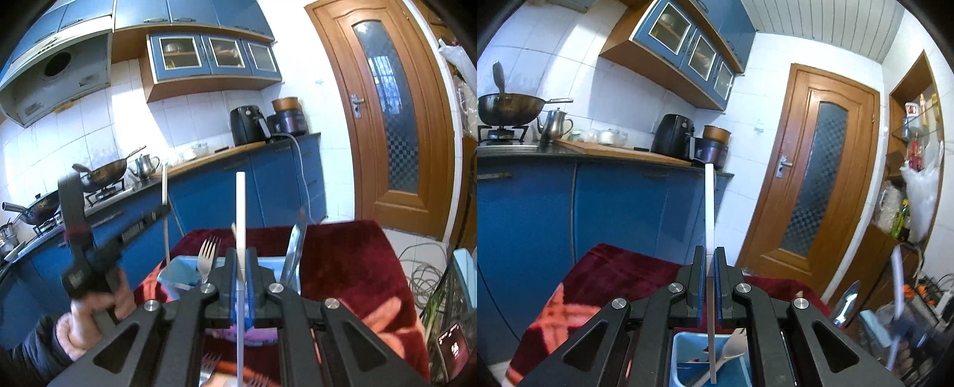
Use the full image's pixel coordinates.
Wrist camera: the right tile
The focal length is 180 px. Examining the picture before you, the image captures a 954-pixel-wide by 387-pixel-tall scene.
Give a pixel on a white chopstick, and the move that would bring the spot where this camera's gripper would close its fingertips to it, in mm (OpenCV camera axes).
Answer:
(708, 208), offset (-2, -31, 4)

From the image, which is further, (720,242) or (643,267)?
(720,242)

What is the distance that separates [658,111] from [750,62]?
1026mm

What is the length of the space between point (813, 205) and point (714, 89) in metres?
1.19

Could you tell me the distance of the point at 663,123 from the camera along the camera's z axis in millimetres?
1095

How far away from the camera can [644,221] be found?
0.80 m

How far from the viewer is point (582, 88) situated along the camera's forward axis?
65.8cm

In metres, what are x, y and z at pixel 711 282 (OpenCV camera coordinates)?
(0.000, 0.052, 0.115)

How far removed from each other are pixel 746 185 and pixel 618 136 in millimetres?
1059

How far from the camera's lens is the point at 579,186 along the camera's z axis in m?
0.46

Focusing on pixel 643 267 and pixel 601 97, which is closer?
pixel 643 267

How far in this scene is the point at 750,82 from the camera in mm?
1386

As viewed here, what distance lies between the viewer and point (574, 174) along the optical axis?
426mm

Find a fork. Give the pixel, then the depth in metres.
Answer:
[730, 354], 0.135 metres

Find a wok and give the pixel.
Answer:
(507, 110)

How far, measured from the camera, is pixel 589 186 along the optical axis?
0.49 m

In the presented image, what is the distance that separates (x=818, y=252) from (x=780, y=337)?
1.55m

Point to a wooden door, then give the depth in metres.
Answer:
[814,191], 1.289 metres

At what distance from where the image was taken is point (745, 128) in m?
1.47

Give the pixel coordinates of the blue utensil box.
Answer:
[683,360]

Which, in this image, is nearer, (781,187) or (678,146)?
(678,146)

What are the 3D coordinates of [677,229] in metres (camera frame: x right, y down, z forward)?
(-0.207, 0.160, 1.090)
